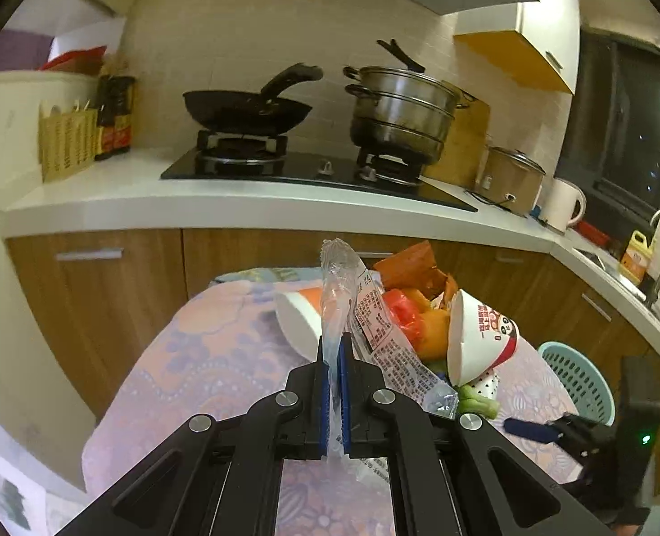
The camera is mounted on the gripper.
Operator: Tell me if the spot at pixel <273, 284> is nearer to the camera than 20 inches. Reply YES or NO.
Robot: YES
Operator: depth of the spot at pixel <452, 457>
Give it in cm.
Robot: The camera is 5.8 centimetres from the spot at pixel <452, 457>.
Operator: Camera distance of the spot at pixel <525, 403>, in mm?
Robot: It's about 264 millimetres away.
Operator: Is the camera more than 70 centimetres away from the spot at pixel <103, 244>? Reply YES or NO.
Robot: NO
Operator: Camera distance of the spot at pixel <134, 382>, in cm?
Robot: It's 19.9 centimetres away.
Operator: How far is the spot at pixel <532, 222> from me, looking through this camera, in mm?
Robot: 867 millimetres or so.
